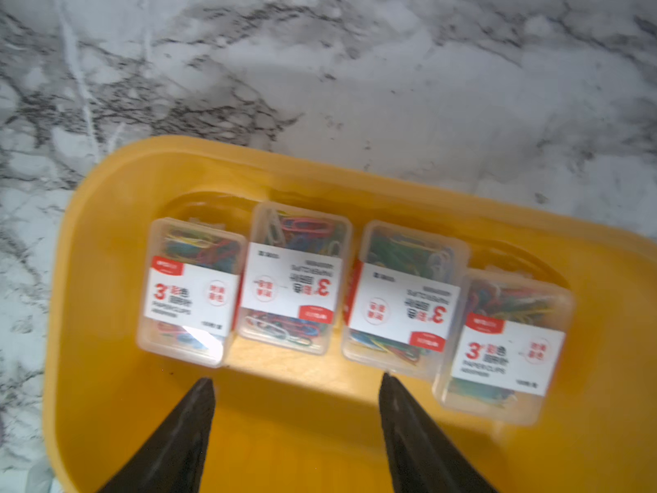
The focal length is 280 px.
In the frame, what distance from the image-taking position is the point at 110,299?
0.123 m

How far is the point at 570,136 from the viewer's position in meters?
0.169

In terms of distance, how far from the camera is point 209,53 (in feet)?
0.502

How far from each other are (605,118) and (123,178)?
0.247 metres

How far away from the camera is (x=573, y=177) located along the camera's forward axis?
17.1 cm

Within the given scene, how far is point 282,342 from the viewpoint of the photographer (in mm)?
147

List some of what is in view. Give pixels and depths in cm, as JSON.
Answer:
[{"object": "yellow storage box", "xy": [92, 299], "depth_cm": 11.3}]

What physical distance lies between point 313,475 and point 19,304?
0.217 metres

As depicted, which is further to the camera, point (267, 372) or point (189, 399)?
point (267, 372)

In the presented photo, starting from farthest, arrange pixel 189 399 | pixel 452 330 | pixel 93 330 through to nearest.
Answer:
pixel 452 330 > pixel 93 330 > pixel 189 399

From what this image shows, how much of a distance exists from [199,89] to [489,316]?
198mm

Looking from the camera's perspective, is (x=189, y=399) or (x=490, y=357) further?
(x=490, y=357)

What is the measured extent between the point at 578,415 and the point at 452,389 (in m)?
0.060

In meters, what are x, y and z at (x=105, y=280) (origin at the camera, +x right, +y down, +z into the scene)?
(-0.105, 0.015, 0.118)

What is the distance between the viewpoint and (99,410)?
123 mm

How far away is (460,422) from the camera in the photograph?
7.31 inches

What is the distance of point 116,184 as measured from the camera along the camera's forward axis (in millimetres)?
103

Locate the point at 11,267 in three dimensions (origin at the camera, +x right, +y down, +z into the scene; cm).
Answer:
(-21.2, 1.3, 16.1)
